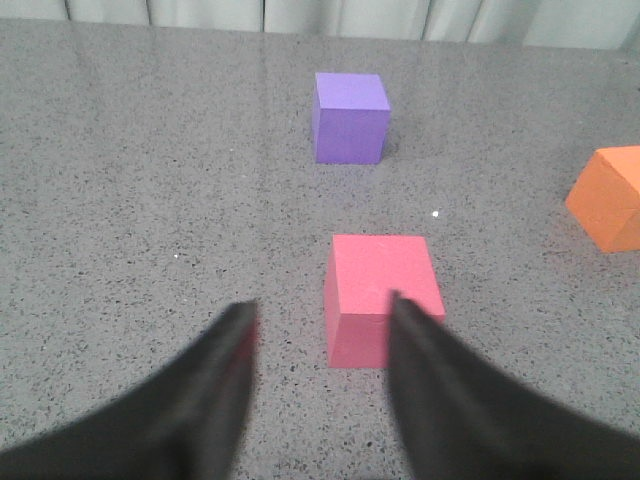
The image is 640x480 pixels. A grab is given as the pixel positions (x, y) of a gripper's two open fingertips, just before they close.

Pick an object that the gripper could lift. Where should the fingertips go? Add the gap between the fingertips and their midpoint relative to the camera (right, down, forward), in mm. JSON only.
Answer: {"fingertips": [[303, 118], [391, 120]], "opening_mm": 83, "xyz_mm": [25, -92, 460]}

